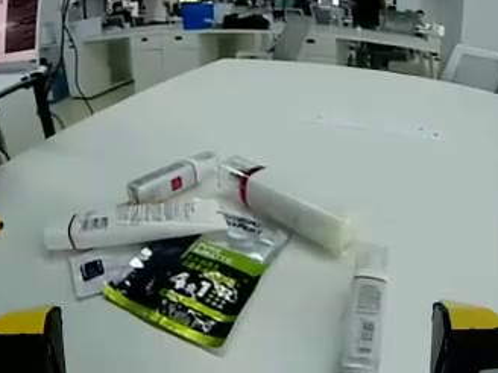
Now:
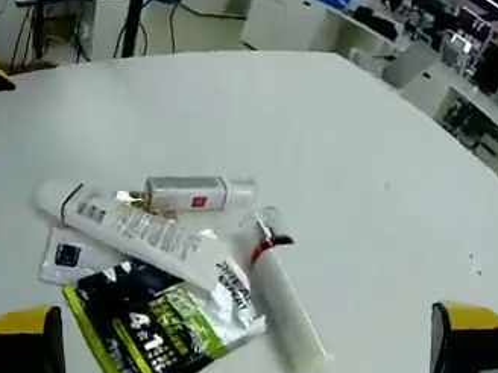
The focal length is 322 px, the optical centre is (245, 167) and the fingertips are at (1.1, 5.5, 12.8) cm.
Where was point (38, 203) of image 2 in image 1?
[47, 246]
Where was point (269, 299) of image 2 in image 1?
[275, 216]
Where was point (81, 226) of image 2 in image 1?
[92, 243]
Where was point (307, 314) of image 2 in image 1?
[310, 203]
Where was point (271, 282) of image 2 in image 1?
[267, 201]
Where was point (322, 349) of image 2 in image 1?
[339, 218]
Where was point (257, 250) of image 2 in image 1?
[242, 189]
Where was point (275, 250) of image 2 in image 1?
[255, 177]
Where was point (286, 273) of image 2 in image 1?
[274, 187]
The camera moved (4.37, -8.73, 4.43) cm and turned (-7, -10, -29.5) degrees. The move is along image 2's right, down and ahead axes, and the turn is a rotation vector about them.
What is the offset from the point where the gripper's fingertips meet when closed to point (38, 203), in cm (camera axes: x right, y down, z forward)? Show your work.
In image 1: (47, 246)
Lens distortion: too large to triangulate
Estimated depth ≈ 26.4 cm
Right of the camera ≈ -20.1 cm
Down from the camera ≈ 3.5 cm
From the fingertips = (right, down, depth) - fingertips = (-20.1, 3.5, 26.4) - (1.1, 5.5, 12.8) = (-21.2, -2.0, 13.6) cm
Between the fingers? no
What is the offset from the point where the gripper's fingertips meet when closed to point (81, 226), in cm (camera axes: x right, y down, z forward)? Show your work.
In image 1: (92, 243)
Lens distortion: too large to triangulate
Estimated depth ≈ 26.0 cm
Right of the camera ≈ -14.9 cm
Down from the camera ≈ 5.4 cm
From the fingertips = (right, down, depth) - fingertips = (-14.9, 5.4, 26.0) - (1.1, 5.5, 12.8) = (-16.0, -0.1, 13.2) cm
Between the fingers? no
